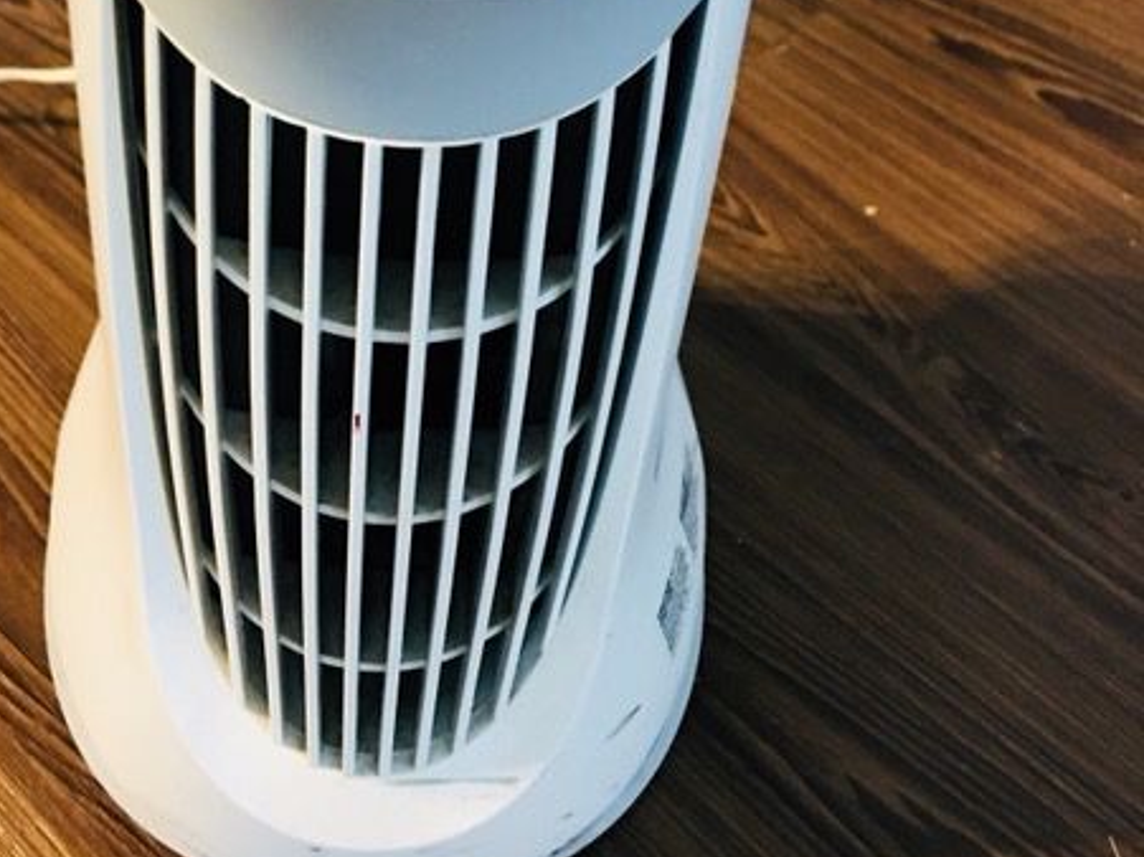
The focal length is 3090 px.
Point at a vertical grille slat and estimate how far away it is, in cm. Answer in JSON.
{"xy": [391, 381], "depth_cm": 67.3}
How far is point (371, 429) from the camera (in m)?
0.68
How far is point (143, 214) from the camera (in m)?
0.68
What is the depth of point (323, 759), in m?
0.77
